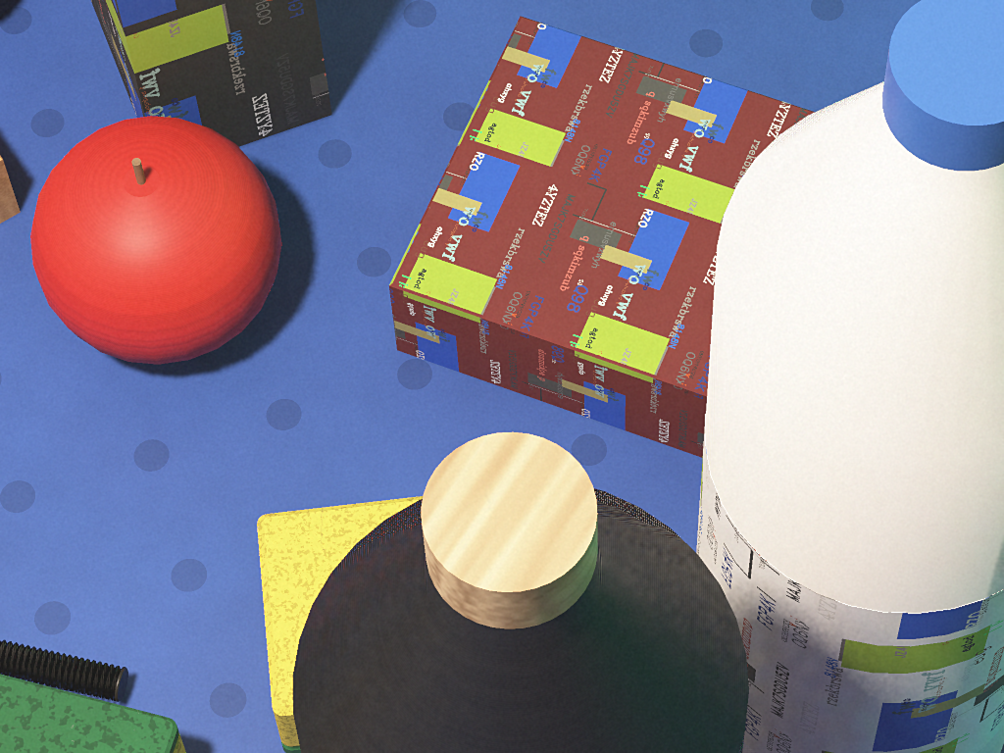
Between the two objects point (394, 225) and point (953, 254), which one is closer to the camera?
point (953, 254)

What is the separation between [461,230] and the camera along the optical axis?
2.824 feet

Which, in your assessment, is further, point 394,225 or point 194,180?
point 394,225

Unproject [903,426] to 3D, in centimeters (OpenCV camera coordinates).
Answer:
(7.9, 1.0, 60.7)

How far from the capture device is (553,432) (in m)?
0.875

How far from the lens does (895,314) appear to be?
594 mm

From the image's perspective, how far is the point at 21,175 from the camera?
0.920 m

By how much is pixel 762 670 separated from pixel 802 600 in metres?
0.054

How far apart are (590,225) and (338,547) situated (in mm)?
117

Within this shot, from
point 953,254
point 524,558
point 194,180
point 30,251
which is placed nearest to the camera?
point 524,558

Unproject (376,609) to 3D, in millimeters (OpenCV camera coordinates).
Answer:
(-23, 43, 562)

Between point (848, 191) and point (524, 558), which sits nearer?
point (524, 558)

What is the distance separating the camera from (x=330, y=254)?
2.968 ft

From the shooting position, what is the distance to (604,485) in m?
0.867

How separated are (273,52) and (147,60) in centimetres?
4.0

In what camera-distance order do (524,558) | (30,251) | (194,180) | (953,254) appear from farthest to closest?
(30,251)
(194,180)
(953,254)
(524,558)

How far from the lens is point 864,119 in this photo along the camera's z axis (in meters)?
0.590

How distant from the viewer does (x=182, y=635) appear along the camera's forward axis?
0.850 meters

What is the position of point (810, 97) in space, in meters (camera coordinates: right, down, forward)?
(0.093, -0.084, 0.925)

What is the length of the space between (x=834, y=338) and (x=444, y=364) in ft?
0.959

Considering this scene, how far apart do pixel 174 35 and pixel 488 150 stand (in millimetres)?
94

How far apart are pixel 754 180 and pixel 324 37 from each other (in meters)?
0.332

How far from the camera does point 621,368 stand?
2.760ft
